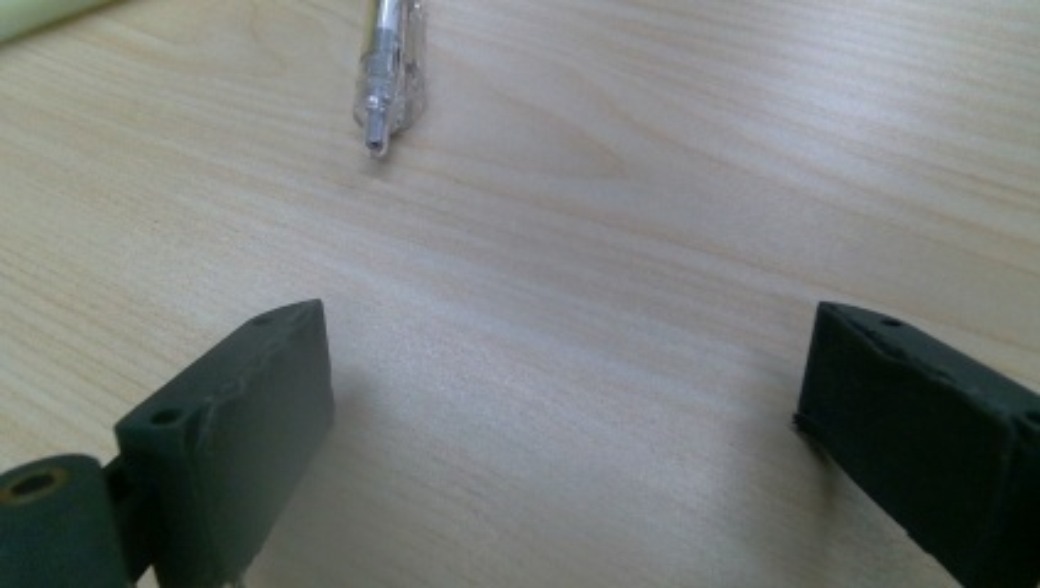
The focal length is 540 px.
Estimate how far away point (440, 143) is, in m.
0.13
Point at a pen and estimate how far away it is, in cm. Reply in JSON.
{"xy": [391, 77], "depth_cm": 13.8}
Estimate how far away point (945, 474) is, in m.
0.06
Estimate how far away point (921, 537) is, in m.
0.07
